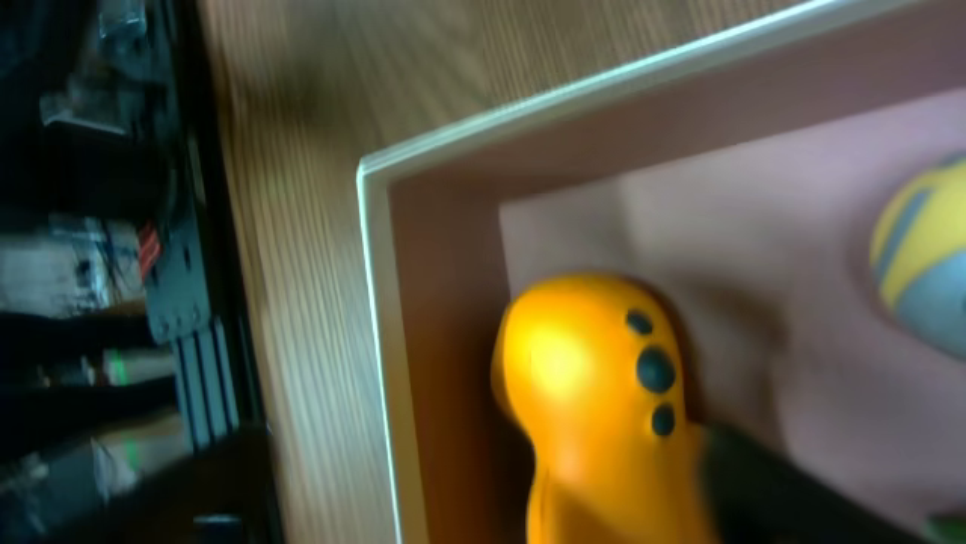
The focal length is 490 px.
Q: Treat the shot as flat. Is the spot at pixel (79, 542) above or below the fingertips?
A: In the shot, the spot at pixel (79, 542) is below the fingertips.
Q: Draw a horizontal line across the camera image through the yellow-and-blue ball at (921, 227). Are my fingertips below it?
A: Yes.
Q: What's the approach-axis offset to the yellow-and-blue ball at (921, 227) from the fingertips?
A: 0.041 m from the fingertips.
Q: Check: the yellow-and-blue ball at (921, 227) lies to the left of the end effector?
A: No.
